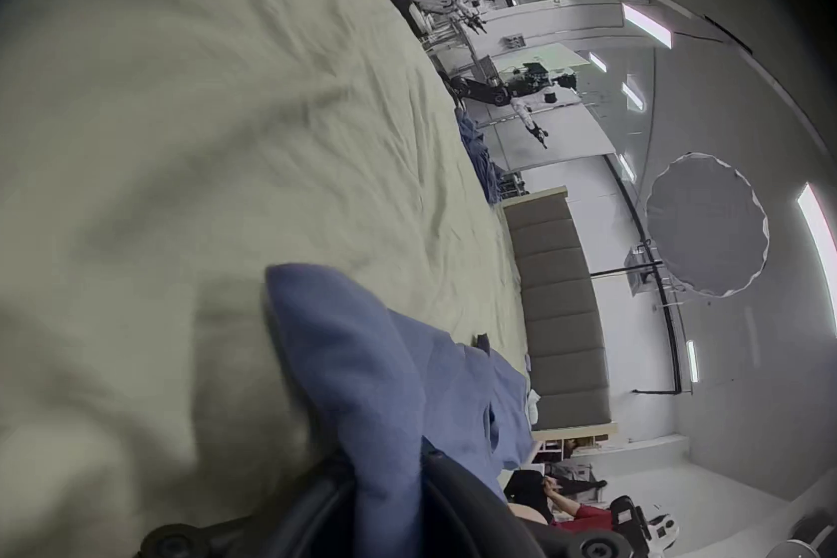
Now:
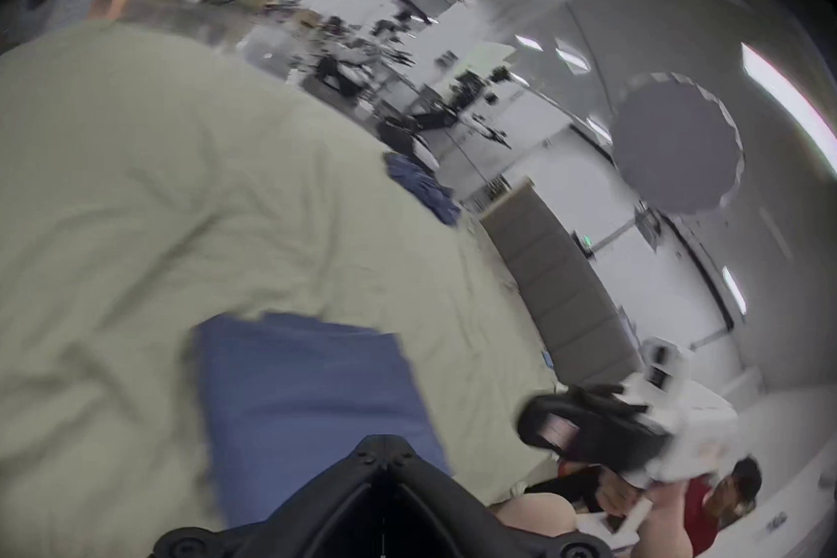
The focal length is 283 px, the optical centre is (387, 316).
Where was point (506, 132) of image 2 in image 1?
[548, 133]
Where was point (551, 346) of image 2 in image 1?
[532, 353]
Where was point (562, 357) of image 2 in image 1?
[539, 365]
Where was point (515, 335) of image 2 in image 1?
[517, 336]
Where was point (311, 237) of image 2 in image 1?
[423, 175]
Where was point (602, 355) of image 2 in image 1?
[575, 379]
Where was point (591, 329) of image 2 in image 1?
[574, 352]
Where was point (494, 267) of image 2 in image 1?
[510, 260]
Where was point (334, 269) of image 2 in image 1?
[440, 226]
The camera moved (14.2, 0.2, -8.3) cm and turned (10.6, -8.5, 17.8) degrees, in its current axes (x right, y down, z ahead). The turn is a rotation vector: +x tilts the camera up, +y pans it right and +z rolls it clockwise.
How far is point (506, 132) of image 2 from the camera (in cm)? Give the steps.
In image 1: (548, 133)
Lens distortion: too large to triangulate
Depth by eye: about 274.1 cm
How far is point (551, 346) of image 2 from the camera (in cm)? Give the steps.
In image 1: (532, 353)
Lens distortion: too large to triangulate
Depth by eye: about 108.6 cm
